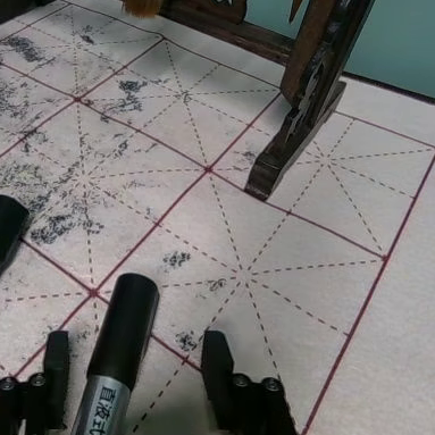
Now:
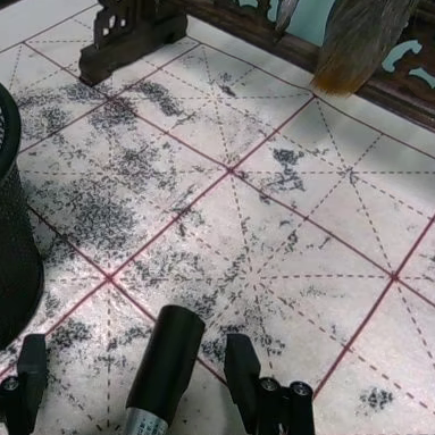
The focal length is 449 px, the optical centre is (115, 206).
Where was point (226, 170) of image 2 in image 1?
[73, 99]
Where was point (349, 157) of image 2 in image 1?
[186, 83]
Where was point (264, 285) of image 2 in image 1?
[92, 183]
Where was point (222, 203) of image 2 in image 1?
[65, 125]
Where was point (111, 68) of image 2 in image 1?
out of view
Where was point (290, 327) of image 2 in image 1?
[110, 213]
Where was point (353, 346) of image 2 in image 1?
[163, 222]
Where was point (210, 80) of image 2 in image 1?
[73, 31]
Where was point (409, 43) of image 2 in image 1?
out of view
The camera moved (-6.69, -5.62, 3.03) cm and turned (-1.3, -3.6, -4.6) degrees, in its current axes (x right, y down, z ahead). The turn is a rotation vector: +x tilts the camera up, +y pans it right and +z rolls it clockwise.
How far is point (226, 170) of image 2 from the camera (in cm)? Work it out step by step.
Same point in image 1: (73, 99)
Lens distortion: small
With the camera's turn undone = (73, 99) rotated by (1.3, 3.6, 4.6) degrees = (110, 87)
Parallax in x = 110 - 226 = -116 px
Pixels from centre = 110 - 115 = -5 px
Depth = (focal length * move right - pixels from centre * move ahead) / parallax = (449 * (-6.69) - (-5) * 3.03) / (-116) = (-3003.81 - (-15.15)) / (-116) = -2988.66 / (-116) = 25.8 cm
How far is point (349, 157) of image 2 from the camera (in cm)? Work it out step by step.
Same point in image 1: (186, 83)
Lens distortion: small
With the camera's turn undone = (186, 83) rotated by (1.3, 3.6, 4.6) degrees = (226, 78)
Parallax in x = 226 - 349 = -123 px
Pixels from centre = 226 - 115 = 111 px
Depth = (focal length * move right - pixels from centre * move ahead) / parallax = (449 * (-6.69) - 111 * 3.03) / (-123) = (-3003.81 - 336.33) / (-123) = -3340.14 / (-123) = 27.2 cm
